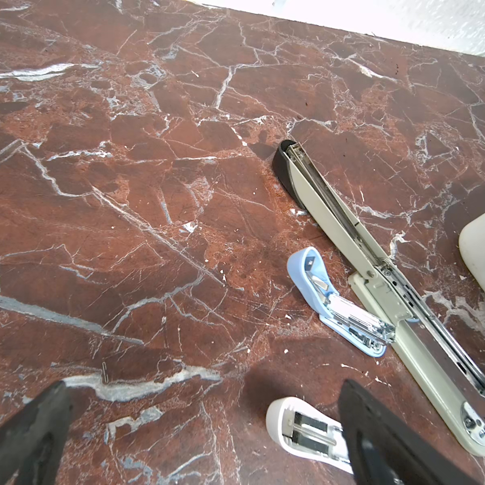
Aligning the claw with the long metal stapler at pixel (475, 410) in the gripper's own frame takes 20.2cm to the right and 10.6cm down.
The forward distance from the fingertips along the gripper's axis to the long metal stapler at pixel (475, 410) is 6.3cm.
